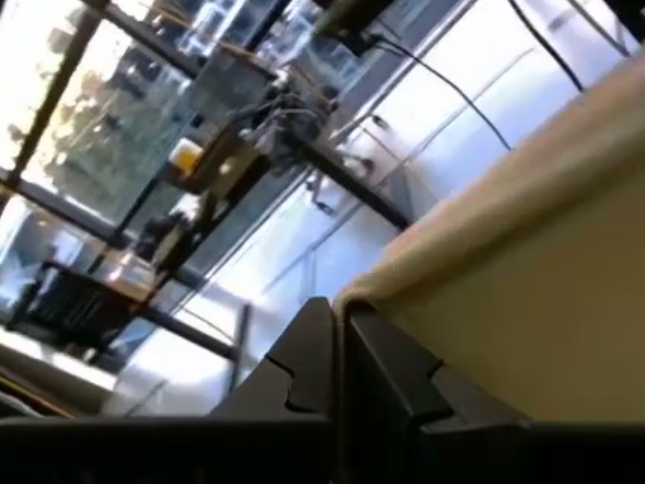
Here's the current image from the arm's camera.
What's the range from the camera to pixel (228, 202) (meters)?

Approximately 1.68 metres

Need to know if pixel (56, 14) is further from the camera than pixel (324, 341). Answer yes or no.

Yes

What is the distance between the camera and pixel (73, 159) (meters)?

Approximately 3.35 metres

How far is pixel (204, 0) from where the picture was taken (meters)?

Approximately 2.79 metres

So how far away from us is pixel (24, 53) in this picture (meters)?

Approximately 2.94 metres

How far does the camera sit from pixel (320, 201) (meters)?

Approximately 3.00 metres

